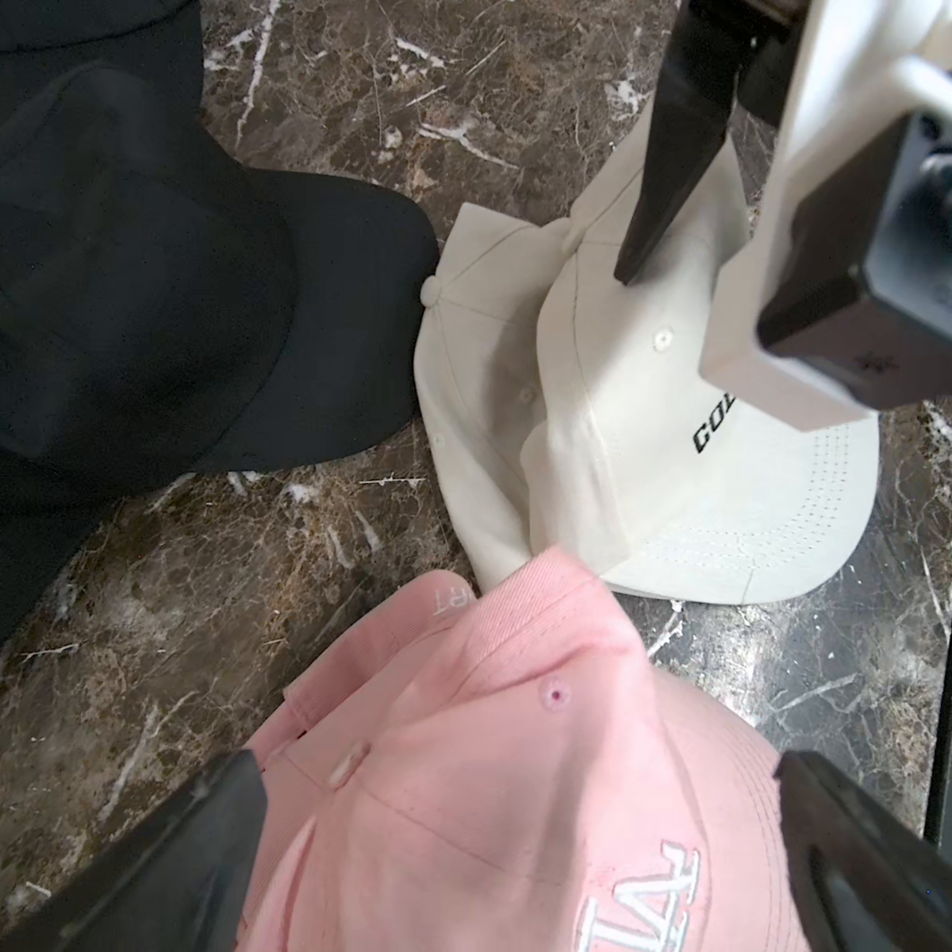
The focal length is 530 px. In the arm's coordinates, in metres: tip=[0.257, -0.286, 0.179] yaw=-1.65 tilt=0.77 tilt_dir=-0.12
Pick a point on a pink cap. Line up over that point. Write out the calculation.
Pink cap: pixel (469, 659)
Where the gripper would land: (510, 739)
Gap right in the picture ≈ -0.011 m
Gap up in the picture ≈ 0.017 m
Picture right, in the arm's axes = (cos(yaw), sin(yaw)) = (cos(-1.65), sin(-1.65)) = (-0.079, -0.997)
Picture up, in the arm's axes = (-sin(yaw), cos(yaw)) = (0.997, -0.079)
Move = gap right × picture right + gap up × picture up = -0.011 × (-0.079, -0.997) + 0.017 × (0.997, -0.079) = (0.018, 0.010) m
Goal = tip + move = (0.257, -0.286) + (0.018, 0.010) = (0.275, -0.276) m
Distance to move = √(0.018² + 0.010²) = 0.021 m
Already lined up (within 0.02 m)? 0.021 ≥ 0.02, so no
